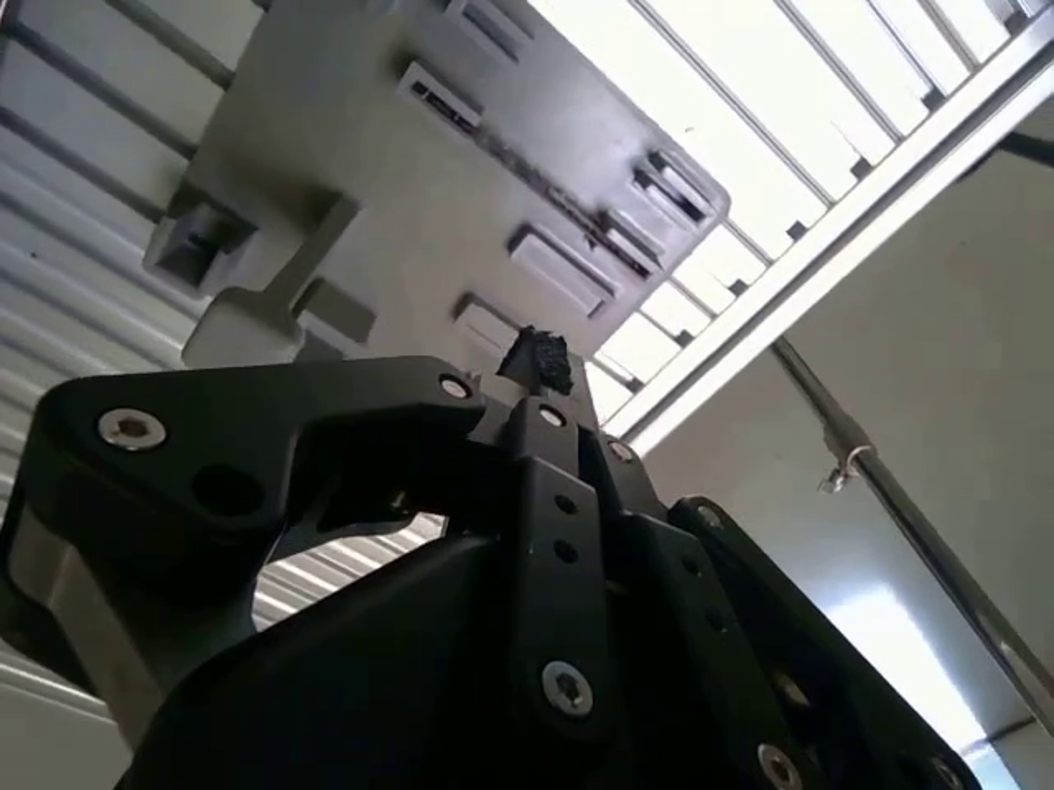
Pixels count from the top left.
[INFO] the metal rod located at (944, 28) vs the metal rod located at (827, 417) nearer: metal rod located at (944, 28)
